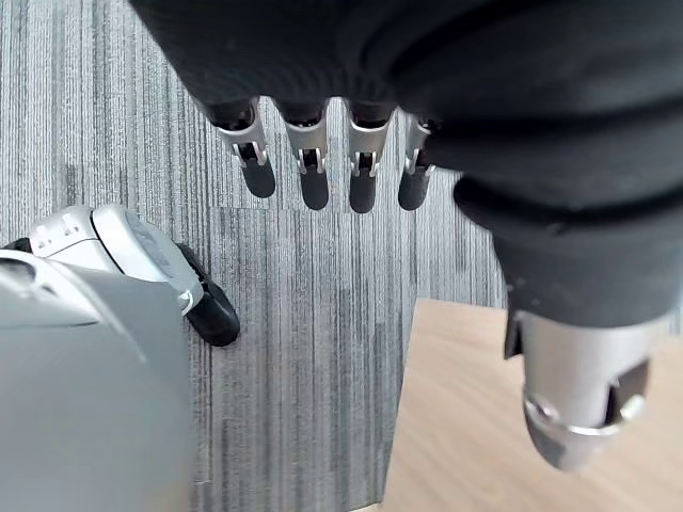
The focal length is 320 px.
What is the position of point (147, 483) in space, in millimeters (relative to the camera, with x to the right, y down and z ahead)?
(-89, 96, 142)

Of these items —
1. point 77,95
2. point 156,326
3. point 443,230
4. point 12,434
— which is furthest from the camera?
point 443,230

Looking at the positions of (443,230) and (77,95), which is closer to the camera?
(77,95)

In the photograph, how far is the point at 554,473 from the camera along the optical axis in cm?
33.3

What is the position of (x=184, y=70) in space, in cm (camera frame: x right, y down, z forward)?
(-3.3, -3.9, 6.5)

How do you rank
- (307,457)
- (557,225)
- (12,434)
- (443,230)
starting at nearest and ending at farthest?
(557,225) → (12,434) → (307,457) → (443,230)

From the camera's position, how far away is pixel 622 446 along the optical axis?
11.13 inches

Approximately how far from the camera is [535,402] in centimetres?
6.5

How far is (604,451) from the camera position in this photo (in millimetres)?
295

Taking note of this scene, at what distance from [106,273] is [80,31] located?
0.538 m

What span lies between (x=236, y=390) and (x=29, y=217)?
1.339 ft

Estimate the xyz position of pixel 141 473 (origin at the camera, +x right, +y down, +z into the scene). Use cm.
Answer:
(-9.1, 9.1, 14.0)

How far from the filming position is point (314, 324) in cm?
61.9

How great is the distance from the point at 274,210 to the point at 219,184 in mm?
102

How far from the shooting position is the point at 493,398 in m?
0.422

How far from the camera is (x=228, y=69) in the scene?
62mm

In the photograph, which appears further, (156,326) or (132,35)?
(132,35)

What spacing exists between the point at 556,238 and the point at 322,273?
0.588m

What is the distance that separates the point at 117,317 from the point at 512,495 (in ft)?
1.439

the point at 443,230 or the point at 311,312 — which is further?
the point at 443,230

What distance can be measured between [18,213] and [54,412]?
536 mm

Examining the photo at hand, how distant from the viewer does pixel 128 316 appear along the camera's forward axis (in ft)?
0.581

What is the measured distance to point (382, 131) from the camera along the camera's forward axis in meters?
0.124
